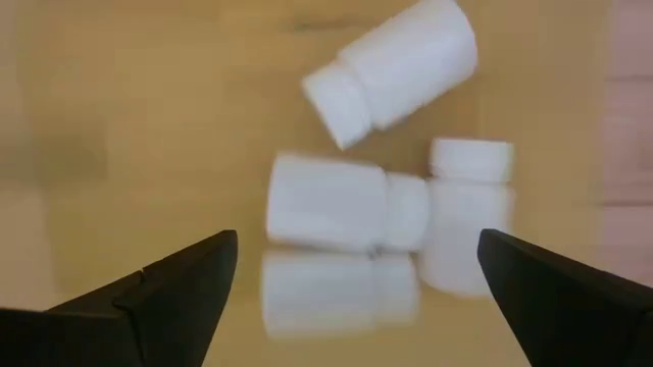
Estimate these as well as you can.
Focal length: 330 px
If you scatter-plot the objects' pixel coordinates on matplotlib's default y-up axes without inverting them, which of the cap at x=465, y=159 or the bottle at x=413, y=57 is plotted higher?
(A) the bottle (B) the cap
(B) the cap
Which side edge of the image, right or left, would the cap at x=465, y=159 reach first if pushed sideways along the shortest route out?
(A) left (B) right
(B) right
